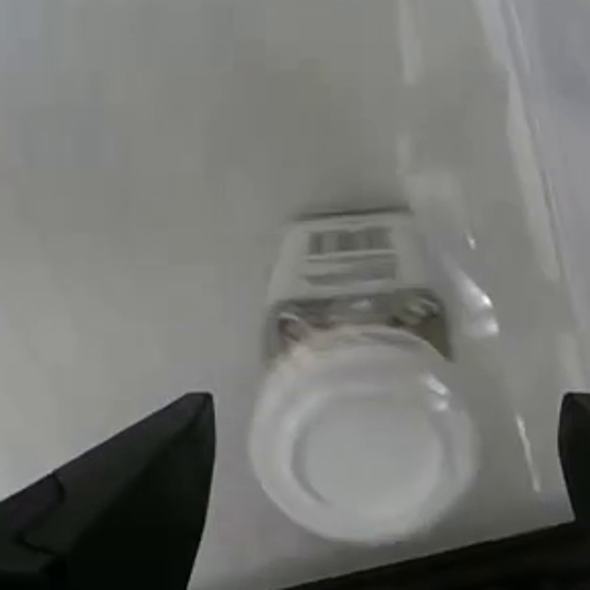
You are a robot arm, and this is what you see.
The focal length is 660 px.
Determine whether the white lid is narrower than 100 mm.
1: Yes
2: No
1
